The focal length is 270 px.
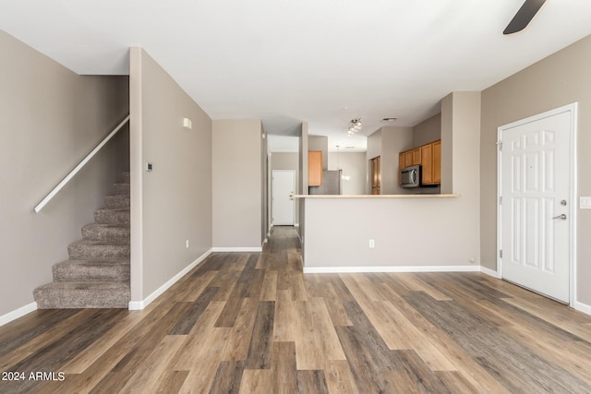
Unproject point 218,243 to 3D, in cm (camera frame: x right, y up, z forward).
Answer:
(-149, -90, 518)

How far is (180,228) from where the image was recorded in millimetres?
3607

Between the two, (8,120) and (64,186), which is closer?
(8,120)

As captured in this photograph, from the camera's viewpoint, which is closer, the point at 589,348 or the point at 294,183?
the point at 589,348

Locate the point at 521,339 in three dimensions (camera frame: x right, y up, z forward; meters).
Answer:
(1.73, -1.09, 2.05)

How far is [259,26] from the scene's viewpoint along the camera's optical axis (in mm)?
2277

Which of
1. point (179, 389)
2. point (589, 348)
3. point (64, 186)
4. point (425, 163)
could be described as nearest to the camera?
point (179, 389)

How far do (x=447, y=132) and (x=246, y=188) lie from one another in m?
3.52

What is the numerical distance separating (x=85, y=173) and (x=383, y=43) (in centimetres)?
373

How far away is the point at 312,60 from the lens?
9.33ft

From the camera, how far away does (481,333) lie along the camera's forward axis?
2.13 metres

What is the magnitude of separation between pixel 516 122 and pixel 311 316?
331 centimetres

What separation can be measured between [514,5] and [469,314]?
260cm

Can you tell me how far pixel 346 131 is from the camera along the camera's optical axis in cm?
626

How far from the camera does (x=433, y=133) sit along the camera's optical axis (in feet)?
16.5

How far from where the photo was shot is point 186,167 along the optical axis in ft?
12.6

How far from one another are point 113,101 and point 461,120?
4.96m

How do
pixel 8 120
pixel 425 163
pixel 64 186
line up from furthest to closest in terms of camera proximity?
pixel 425 163 → pixel 64 186 → pixel 8 120

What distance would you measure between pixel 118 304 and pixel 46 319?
1.75 feet

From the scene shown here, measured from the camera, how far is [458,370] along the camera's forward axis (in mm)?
1685

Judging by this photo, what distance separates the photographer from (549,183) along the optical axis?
2857 millimetres

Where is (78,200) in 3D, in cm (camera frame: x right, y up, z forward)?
(-258, -4, 316)

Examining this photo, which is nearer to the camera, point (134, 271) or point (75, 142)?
point (134, 271)
